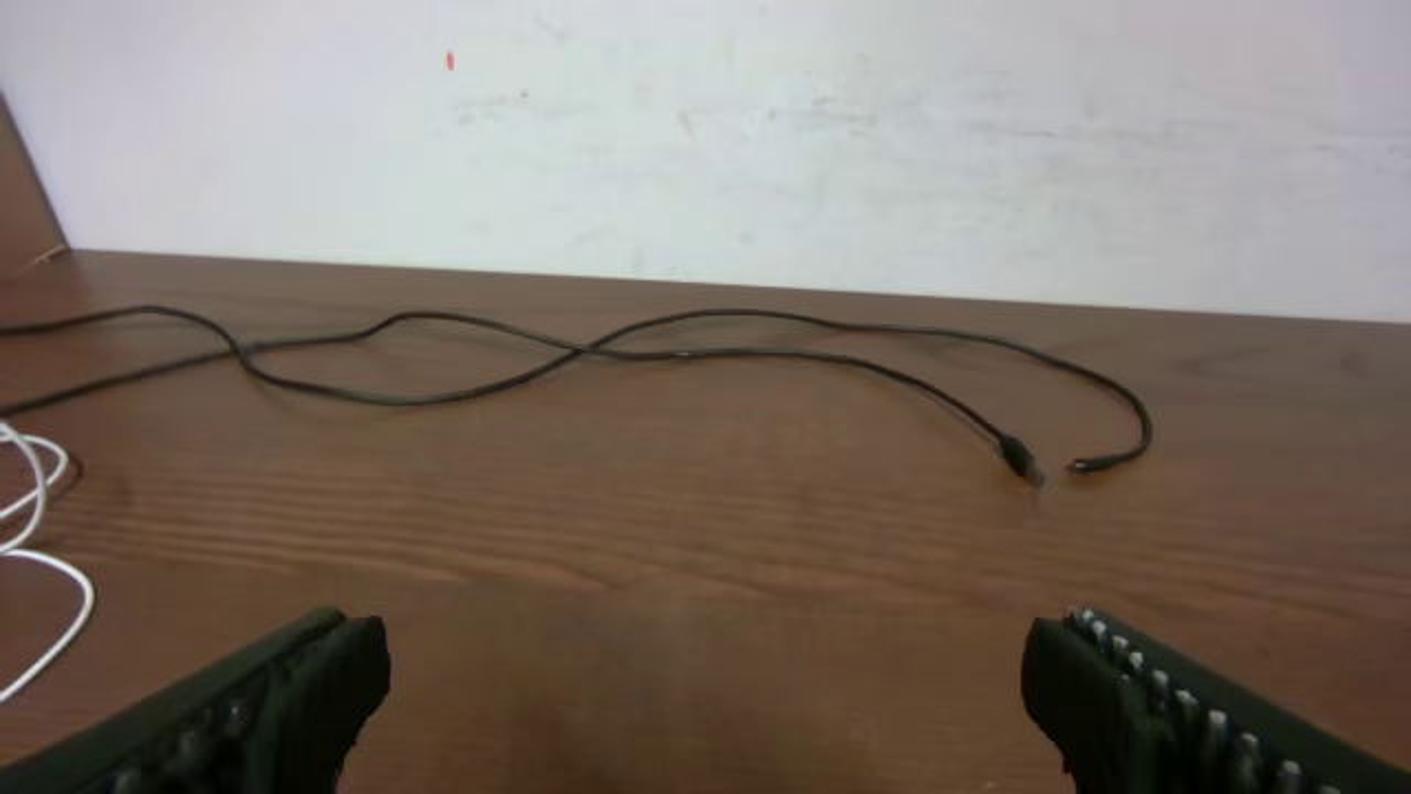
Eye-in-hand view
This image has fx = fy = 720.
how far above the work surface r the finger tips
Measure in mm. I'd estimate 163 mm.
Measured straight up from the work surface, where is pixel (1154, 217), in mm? It's 79 mm up.
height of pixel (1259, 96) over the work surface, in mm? It's 173 mm up.
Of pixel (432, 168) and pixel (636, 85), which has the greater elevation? It's pixel (636, 85).
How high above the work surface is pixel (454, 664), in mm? It's 0 mm up.
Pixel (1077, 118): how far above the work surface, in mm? Its height is 150 mm.
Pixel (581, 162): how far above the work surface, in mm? It's 95 mm up.
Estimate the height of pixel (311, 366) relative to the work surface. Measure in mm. Its height is 0 mm.
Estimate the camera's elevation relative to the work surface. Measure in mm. The camera is at 242 mm.
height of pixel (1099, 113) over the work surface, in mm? Its height is 155 mm.
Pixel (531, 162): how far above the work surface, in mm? Its height is 92 mm.
